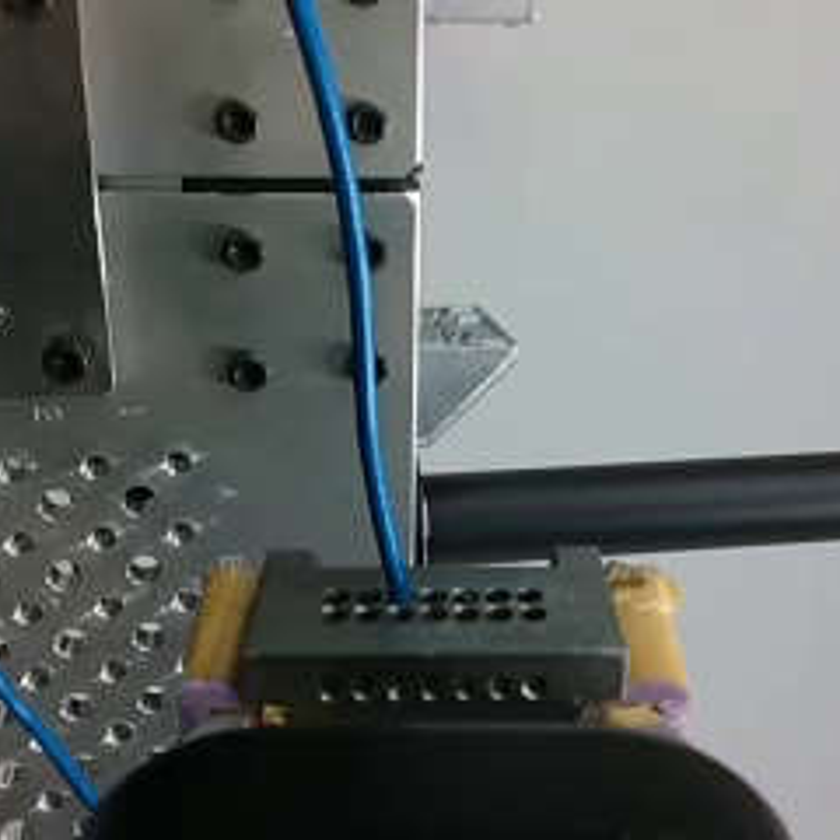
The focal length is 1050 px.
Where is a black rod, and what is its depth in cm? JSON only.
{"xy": [635, 509], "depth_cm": 33.5}
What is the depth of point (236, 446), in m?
0.27
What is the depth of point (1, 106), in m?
0.23
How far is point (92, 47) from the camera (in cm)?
23.4
